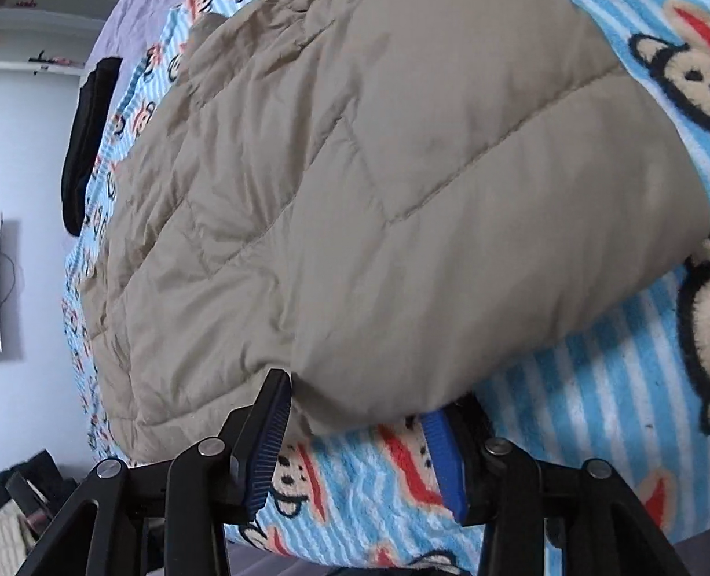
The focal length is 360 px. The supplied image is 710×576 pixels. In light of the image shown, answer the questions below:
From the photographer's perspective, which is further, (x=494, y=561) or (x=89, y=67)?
(x=89, y=67)

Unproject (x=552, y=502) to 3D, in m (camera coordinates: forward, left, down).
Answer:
(0.063, -0.047, 0.051)

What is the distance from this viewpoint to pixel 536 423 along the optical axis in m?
0.110

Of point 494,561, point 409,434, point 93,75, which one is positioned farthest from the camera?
point 93,75

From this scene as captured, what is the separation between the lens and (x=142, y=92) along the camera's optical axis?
16.84 inches

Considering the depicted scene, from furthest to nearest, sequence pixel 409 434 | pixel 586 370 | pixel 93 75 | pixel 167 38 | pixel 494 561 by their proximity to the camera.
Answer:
pixel 93 75
pixel 167 38
pixel 409 434
pixel 586 370
pixel 494 561

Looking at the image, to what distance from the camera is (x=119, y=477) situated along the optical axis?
6.3cm

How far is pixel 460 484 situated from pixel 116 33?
1312 mm

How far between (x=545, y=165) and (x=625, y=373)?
75 millimetres

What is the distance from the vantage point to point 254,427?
92mm

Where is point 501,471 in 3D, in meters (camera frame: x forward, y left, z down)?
(0.071, -0.035, 0.043)

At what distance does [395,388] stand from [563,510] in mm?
62

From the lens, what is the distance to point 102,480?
6.1cm

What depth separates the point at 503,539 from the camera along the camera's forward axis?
5.0 centimetres

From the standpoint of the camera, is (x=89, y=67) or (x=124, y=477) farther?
(x=89, y=67)

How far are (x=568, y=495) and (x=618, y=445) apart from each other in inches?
1.97

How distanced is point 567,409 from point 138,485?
13.3 centimetres

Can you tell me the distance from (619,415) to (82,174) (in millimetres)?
968

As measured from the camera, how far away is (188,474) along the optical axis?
68 mm

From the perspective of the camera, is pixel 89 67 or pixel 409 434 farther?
pixel 89 67

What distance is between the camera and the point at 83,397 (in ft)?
2.478

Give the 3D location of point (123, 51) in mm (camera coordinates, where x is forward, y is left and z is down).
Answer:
(589, 568, -586)

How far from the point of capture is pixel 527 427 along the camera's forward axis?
0.112 metres
